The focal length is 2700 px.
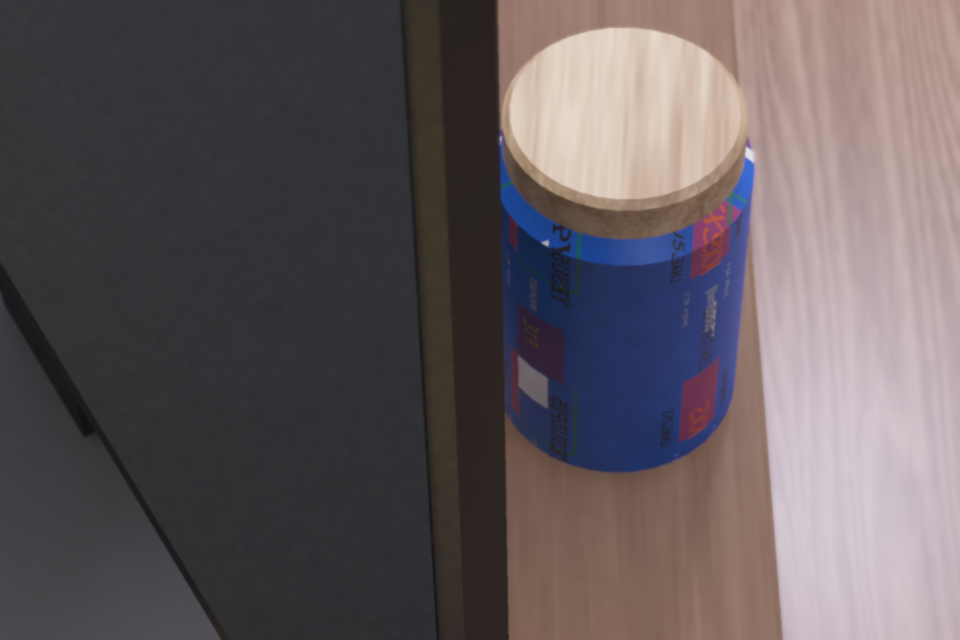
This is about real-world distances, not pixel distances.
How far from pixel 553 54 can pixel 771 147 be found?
3.335 feet

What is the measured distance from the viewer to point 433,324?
37.1 cm

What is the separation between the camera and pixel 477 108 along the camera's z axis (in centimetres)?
33.3

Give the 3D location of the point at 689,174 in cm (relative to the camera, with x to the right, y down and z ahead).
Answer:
(5.2, -3.6, 66.8)

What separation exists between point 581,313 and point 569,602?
85mm

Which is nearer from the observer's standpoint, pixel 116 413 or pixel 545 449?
pixel 116 413

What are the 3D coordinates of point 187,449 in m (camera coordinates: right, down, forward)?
(-0.061, 0.027, 0.567)

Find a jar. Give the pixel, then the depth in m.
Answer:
(623, 247), 0.676 m

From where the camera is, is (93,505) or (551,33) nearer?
(93,505)

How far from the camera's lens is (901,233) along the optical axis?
1.651m

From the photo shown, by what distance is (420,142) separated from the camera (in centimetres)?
34.3

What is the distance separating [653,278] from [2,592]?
194mm

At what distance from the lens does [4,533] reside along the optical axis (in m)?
0.732

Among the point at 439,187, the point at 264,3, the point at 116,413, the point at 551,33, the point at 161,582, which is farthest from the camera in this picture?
the point at 551,33

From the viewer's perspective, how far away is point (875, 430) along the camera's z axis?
1.561 metres

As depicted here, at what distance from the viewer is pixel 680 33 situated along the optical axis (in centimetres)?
85.9

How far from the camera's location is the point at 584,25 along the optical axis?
86.2 centimetres

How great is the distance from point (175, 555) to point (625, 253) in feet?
0.444
